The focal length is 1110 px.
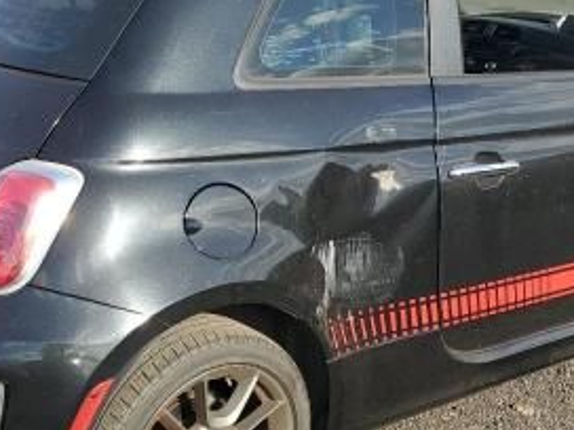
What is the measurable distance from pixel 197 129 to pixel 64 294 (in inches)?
20.4

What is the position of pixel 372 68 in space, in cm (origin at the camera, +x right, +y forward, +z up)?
(24, 311, 41)

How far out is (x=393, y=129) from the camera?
3066 mm

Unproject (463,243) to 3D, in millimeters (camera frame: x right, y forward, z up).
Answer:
(518, 3262, -84)

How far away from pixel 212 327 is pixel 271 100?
60 cm

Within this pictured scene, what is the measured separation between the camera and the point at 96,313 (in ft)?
8.30

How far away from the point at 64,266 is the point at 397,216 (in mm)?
984

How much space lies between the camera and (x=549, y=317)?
367 centimetres

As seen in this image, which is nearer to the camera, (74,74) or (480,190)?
(74,74)

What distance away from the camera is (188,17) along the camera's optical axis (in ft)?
9.15

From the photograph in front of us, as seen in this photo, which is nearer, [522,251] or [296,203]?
[296,203]

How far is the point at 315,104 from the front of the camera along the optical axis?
115 inches

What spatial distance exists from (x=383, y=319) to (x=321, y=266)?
0.30m

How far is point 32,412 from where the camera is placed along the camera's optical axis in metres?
2.52

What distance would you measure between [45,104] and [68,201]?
0.29m

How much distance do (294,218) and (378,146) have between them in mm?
348

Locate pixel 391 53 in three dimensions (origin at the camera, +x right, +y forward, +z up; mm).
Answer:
(296, 3163, 455)

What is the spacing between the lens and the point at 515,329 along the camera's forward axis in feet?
11.7

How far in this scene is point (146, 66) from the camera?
2.72 metres

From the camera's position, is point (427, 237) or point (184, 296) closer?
point (184, 296)

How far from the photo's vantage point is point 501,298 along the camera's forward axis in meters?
3.45
